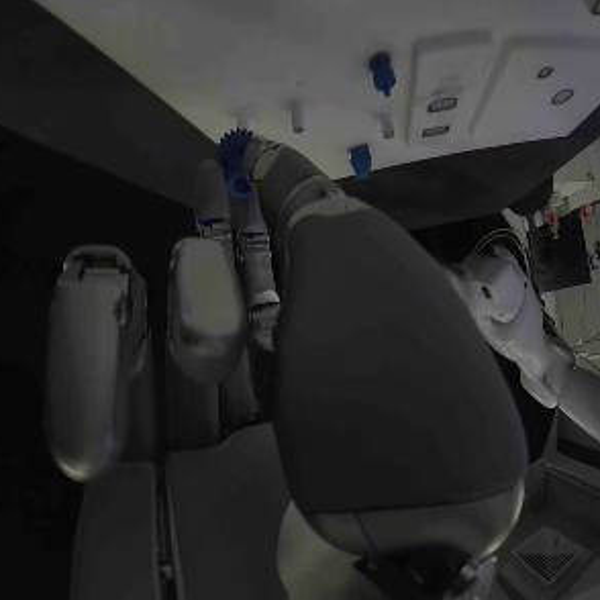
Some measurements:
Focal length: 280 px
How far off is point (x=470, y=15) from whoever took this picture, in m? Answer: Approx. 0.103 m.
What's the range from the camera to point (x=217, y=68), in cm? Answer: Approx. 13.8 cm.
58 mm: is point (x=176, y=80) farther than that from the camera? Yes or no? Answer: Yes.
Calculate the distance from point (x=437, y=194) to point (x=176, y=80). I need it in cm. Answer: Approx. 42.2 cm.
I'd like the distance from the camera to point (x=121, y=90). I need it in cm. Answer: Approx. 13.6 cm.
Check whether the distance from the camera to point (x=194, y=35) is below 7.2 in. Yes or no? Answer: Yes.
